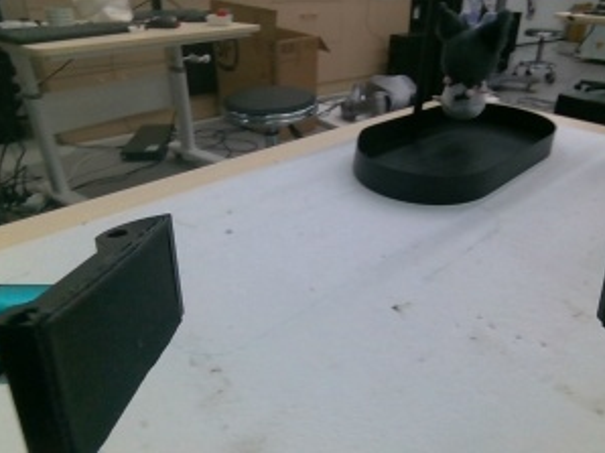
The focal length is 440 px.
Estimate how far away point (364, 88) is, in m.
2.688
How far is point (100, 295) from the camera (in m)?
0.064
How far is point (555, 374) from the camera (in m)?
0.239
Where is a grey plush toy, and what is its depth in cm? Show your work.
Pixel: (472, 43)
Edges: (464, 119), (473, 26)
Size in the image = sqrt((473 - 464)^2 + (119 - 26)^2) = 93 px
True size ≈ 10.1 cm
Distance = focal length * true size / size in the image = 440 * 10.1 / 93 = 47.8 cm
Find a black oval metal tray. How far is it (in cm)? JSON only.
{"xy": [433, 159], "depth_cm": 50.3}
